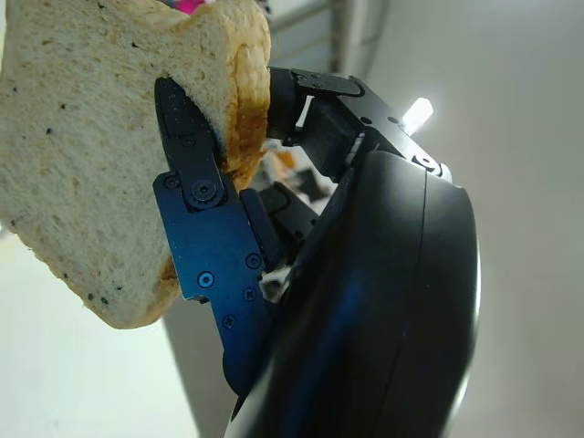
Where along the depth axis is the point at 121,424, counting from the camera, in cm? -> 44.4
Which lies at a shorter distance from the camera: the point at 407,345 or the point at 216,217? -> point at 407,345
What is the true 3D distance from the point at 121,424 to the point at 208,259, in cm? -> 55.5
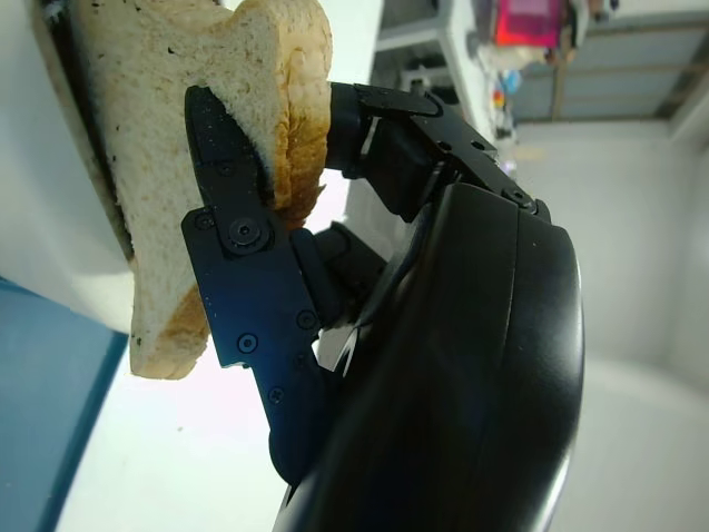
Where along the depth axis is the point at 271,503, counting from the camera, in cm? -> 53.0
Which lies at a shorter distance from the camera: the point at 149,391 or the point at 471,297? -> point at 471,297
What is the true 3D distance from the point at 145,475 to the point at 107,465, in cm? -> 5.0
